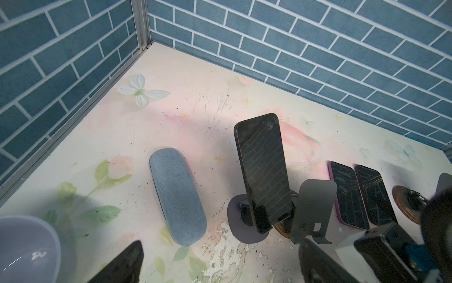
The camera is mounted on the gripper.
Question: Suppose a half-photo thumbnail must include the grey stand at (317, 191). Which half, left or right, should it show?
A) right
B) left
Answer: A

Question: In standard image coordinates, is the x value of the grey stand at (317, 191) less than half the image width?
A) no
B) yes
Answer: A

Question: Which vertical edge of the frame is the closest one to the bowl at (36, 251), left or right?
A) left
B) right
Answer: A

